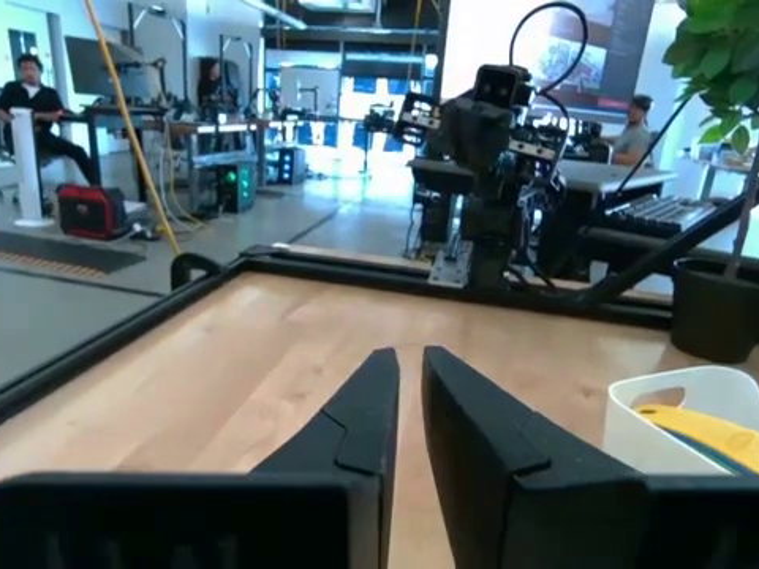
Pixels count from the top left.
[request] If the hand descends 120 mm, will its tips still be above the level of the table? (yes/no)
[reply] Yes
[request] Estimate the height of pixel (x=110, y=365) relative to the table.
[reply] 0 mm
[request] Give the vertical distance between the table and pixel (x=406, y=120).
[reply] 238 mm
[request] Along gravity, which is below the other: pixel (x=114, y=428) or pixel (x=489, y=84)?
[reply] Pixel (x=114, y=428)
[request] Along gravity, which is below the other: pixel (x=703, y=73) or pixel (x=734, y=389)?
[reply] Pixel (x=734, y=389)
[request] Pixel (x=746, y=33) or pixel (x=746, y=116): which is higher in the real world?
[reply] Pixel (x=746, y=33)
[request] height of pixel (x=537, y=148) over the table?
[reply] 222 mm
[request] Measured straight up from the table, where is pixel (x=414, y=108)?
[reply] 252 mm
